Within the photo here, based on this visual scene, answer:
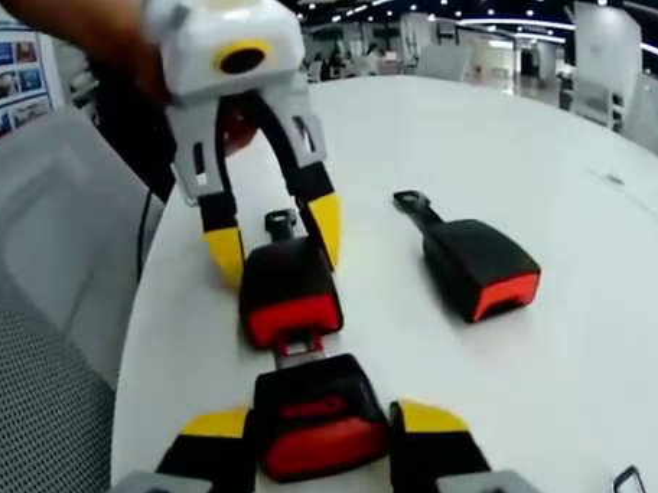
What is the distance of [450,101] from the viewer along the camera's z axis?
0.735m

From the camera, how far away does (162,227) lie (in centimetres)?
29.5

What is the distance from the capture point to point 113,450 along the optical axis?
0.102m

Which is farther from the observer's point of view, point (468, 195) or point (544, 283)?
point (468, 195)

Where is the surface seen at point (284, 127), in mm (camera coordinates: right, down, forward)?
(-26, -74, 176)

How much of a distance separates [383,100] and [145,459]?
2.853 ft

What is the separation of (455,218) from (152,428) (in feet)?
0.860

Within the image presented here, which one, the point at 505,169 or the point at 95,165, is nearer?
the point at 95,165

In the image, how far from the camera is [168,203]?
34.4 centimetres

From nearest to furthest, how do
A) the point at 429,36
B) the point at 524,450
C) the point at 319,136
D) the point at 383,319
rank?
1. the point at 524,450
2. the point at 383,319
3. the point at 319,136
4. the point at 429,36

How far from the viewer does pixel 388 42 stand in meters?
4.930

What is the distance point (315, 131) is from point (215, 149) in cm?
6.3

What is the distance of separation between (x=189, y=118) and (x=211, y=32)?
0.232 feet

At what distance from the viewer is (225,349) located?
15.7cm

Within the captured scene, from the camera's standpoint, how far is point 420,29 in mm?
4609

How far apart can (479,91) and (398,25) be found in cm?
533.3

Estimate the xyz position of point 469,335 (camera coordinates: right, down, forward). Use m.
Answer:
(0.077, 0.046, 0.148)

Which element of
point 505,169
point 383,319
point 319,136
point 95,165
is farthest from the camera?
point 505,169

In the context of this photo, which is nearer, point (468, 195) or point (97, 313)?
point (97, 313)

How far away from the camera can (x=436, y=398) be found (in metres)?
0.121

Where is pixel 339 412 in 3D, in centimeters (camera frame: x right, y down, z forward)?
(0.5, 6.0, 9.9)

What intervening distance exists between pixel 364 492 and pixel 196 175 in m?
0.183

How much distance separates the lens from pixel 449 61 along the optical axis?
1.329 meters
